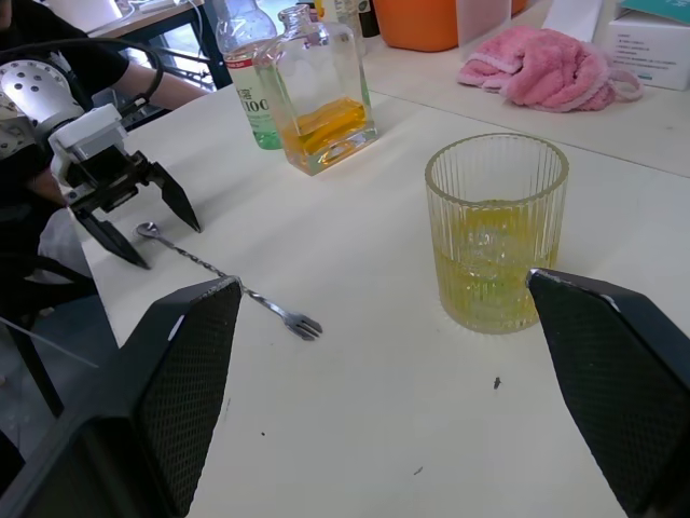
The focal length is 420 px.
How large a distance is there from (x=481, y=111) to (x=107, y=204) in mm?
375

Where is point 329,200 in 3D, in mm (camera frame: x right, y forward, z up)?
(-14, 389, 50)

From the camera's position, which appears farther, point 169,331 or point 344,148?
point 344,148

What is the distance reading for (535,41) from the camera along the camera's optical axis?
42.0 cm

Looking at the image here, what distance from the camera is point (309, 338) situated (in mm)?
272

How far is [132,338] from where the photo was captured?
0.066 m

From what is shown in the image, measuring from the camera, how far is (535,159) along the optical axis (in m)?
0.225

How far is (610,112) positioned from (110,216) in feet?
1.685

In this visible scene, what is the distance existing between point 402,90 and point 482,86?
101 millimetres

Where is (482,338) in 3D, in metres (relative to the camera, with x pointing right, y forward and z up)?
(0.080, 0.247, -0.049)

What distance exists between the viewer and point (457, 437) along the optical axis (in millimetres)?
207

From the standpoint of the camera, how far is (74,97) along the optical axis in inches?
16.35

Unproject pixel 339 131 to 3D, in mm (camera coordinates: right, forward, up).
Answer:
(-6, 420, 122)

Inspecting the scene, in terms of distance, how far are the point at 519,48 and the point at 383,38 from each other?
0.938 feet

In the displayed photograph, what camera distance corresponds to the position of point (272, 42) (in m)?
0.376

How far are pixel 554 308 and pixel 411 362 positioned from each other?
160 mm

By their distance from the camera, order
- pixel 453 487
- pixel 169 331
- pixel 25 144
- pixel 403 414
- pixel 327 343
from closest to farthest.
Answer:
pixel 169 331 < pixel 453 487 < pixel 403 414 < pixel 327 343 < pixel 25 144

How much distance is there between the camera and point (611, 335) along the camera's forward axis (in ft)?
0.235

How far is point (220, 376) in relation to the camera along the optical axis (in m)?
0.088

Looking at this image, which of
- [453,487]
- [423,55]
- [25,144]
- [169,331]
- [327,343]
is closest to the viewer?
[169,331]

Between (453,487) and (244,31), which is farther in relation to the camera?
(244,31)

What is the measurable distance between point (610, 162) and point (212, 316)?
360 mm

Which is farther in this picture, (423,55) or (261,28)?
(423,55)
